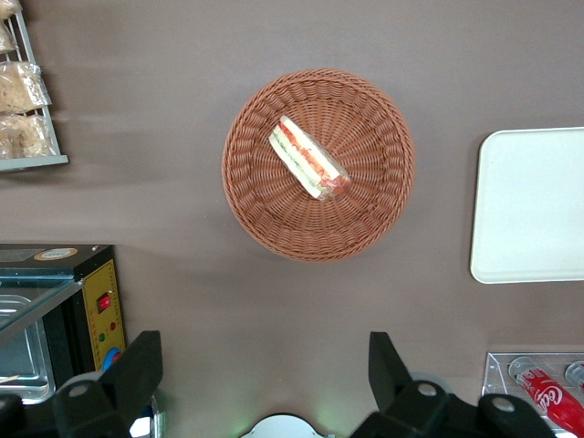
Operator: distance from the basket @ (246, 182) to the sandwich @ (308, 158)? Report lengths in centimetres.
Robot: 13.6
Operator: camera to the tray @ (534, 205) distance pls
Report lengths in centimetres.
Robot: 60.1
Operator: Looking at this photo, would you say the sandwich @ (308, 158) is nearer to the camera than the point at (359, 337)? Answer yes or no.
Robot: Yes.
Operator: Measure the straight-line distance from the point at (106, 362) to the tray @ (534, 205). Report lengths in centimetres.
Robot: 77.9
